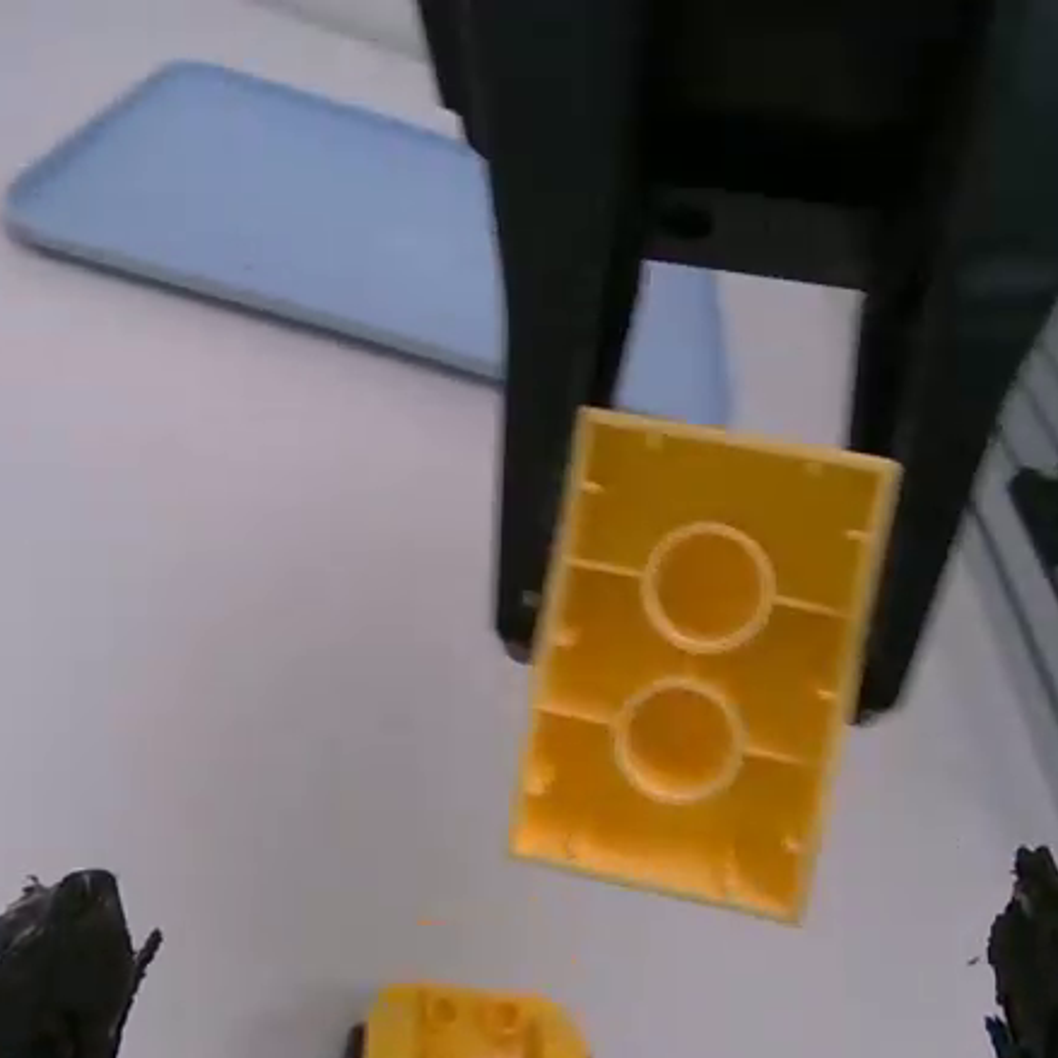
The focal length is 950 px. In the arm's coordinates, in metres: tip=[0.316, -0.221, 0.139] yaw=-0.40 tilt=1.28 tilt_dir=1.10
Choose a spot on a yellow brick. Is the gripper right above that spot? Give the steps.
Yellow brick: pixel (702, 663)
Where the gripper would land: below the picture
Error right in the picture: about 0.010 m
Error up in the picture: about 0.020 m
Picture right, in the arm's axes = (cos(yaw), sin(yaw)) = (cos(-0.40), sin(-0.40)) = (0.921, -0.389)
Picture up, in the arm's axes = (-sin(yaw), cos(yaw)) = (0.389, 0.921)
Move = error right * picture right + error up * picture up = 0.010 * (0.921, -0.389) + 0.020 * (0.389, 0.921) = (0.017, 0.015) m
Target = tip + move = (0.316, -0.221) + (0.017, 0.015) = (0.333, -0.206) m
Length of the move = sqrt(0.017^2 + 0.015^2) = 0.023 m
Lined up (within 0.02 m)? 0.023 >= 0.02, so no
